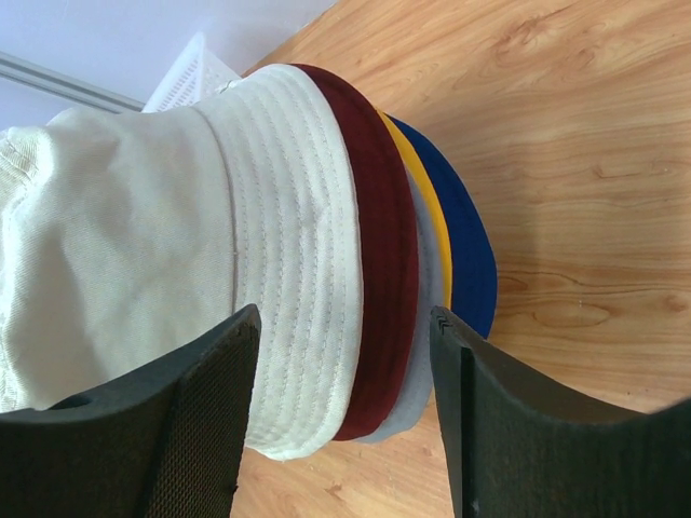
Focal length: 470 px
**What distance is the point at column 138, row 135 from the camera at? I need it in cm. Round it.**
19 cm

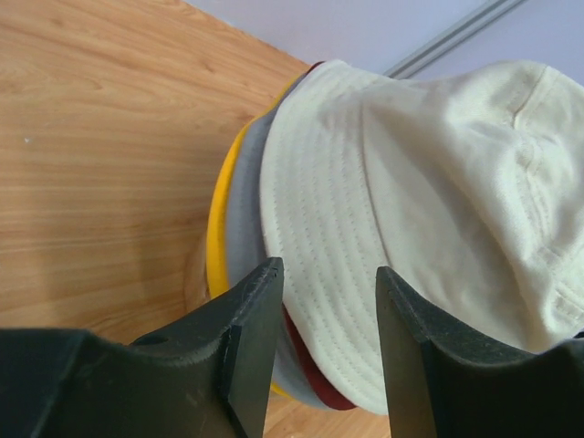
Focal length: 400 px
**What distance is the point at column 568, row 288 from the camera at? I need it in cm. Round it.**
16 cm

